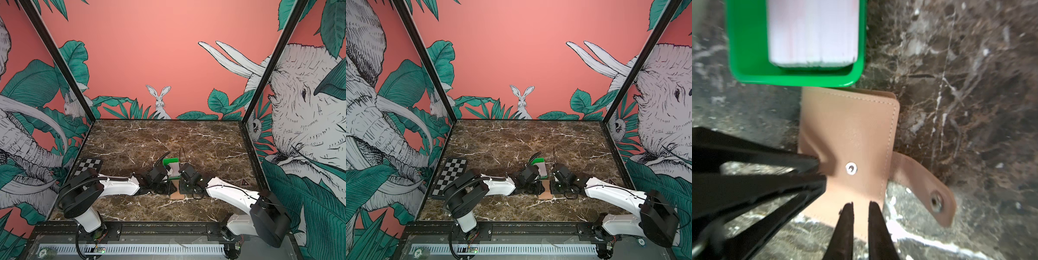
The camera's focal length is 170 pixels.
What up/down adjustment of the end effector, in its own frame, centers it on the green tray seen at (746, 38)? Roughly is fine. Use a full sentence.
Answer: In the end effector frame, the vertical misalignment between the approach axis and the green tray seen at (746, 38) is 8 cm up.
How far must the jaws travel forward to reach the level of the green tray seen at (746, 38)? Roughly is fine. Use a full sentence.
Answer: The fingertips would draw level with the green tray seen at (746, 38) after a forward move of 6 cm.
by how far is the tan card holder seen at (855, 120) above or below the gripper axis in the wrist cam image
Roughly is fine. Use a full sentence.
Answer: On the wrist cam picture, the tan card holder seen at (855, 120) is away from where the fingers aim, vertically, by 3 cm up.
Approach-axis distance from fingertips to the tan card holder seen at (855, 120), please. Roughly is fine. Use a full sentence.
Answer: Measured along the approach axis, the fingertips are short of the tan card holder seen at (855, 120) by 4 cm.
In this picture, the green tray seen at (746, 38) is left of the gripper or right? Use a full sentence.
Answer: With the gripper as reference, the green tray seen at (746, 38) sits to the left.
